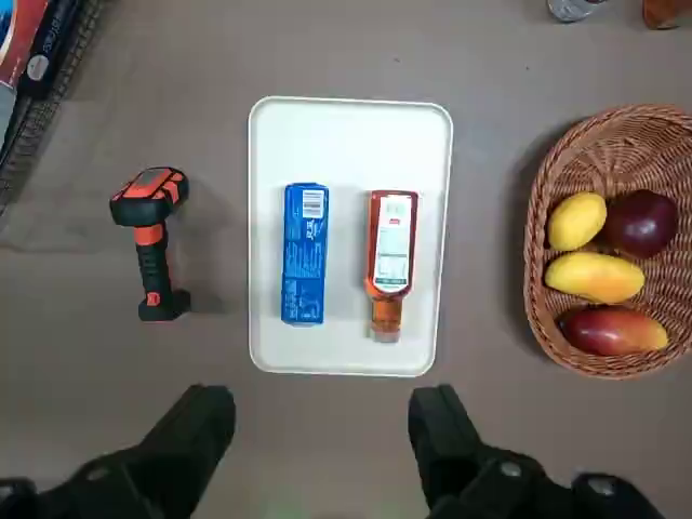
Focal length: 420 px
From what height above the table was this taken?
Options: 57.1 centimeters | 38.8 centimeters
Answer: 57.1 centimeters
